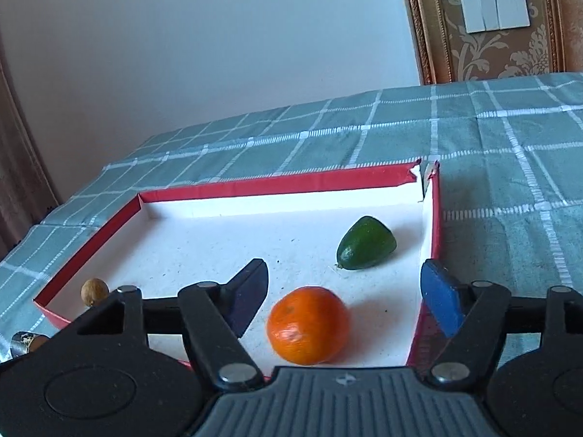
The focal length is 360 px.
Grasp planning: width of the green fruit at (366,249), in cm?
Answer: 3.9 cm
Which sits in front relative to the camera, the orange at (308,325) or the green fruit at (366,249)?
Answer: The orange
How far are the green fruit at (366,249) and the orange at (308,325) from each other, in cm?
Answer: 7.6 cm
